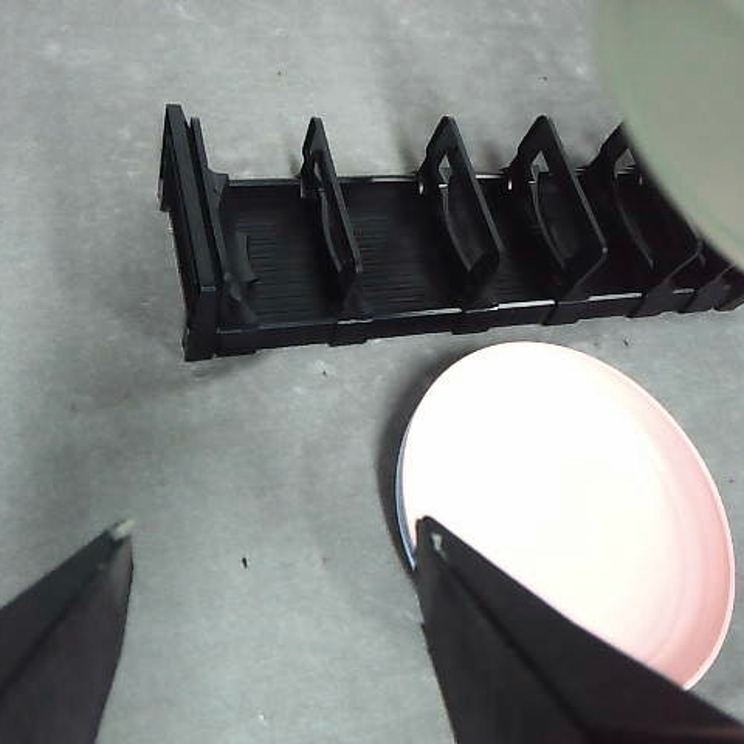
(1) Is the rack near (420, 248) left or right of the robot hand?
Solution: right
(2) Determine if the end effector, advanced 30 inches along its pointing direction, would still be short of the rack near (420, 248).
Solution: No.
